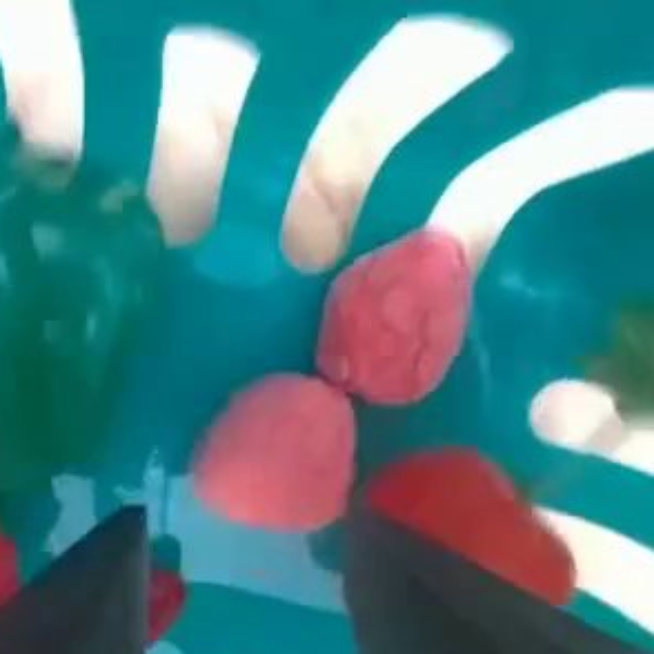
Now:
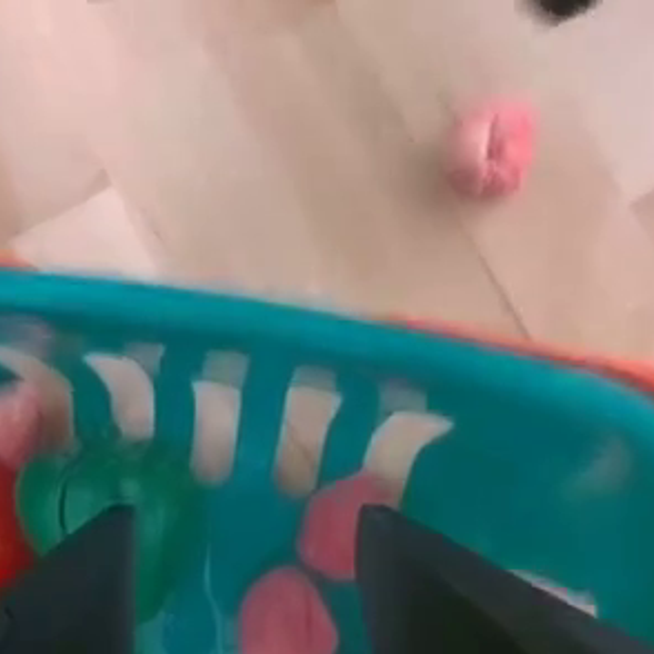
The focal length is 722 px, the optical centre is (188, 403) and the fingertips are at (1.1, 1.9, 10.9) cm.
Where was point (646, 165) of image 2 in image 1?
out of view
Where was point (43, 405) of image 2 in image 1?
out of view
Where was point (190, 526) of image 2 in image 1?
[154, 312]
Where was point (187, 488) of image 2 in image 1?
[150, 248]
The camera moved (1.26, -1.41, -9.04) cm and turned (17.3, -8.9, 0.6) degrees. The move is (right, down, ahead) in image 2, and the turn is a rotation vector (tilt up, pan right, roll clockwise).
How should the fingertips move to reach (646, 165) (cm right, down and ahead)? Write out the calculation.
Match in image 1: out of view, so can't triangulate
Depth ≈ 22.1 cm
Right of the camera ≈ 14.2 cm
Down from the camera ≈ -7.4 cm
From the fingertips = (right, down, depth) - fingertips = (14.2, -7.4, 22.1) - (1.1, 1.9, 10.9) = (13.1, -9.3, 11.2) cm
Between the fingers? no
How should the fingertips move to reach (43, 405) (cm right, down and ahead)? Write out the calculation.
Match in image 1: out of view, so can't triangulate
Depth ≈ 22.9 cm
Right of the camera = (x - centre x) · depth / focal length = (43 - 188) · 22.9 / 722 = -4.6 cm
Down from the camera = (y - centre y) · depth / focal length = (405 - 403) · 22.9 / 722 = 0.1 cm
From the fingertips = (right, down, depth) - fingertips = (-4.6, 0.1, 22.9) - (1.1, 1.9, 10.9) = (-5.7, -1.8, 12.0) cm
Between the fingers? no
